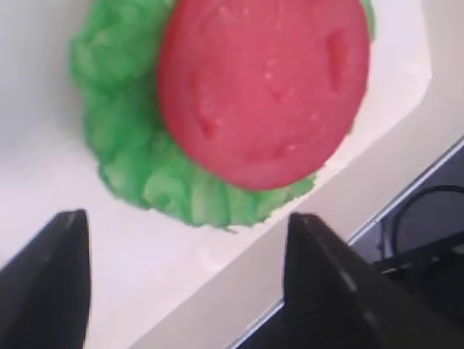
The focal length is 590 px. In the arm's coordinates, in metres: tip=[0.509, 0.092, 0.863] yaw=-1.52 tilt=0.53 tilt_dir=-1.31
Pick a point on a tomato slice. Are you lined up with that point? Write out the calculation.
Tomato slice: pixel (262, 71)
Spot straight below the gripper: (81, 145)
Error right in the picture ≈ 0.053 m
Error up in the picture ≈ 0.019 m
Picture right, in the arm's axes = (cos(yaw), sin(yaw)) = (cos(-1.52), sin(-1.52)) = (0.051, -0.999)
Picture up, in the arm's axes = (-sin(yaw), cos(yaw)) = (0.999, 0.051)
Move = error right × picture right + error up × picture up = 0.053 × (0.051, -0.999) + 0.019 × (0.999, 0.051) = (0.022, -0.052) m
Goal = tip + move = (0.509, 0.092) + (0.022, -0.052) = (0.531, 0.040) m
Length of the move = √(0.022² + (-0.052)²) = 0.056 m
Lined up (within 0.02 m)? 0.056 ≥ 0.02, so no
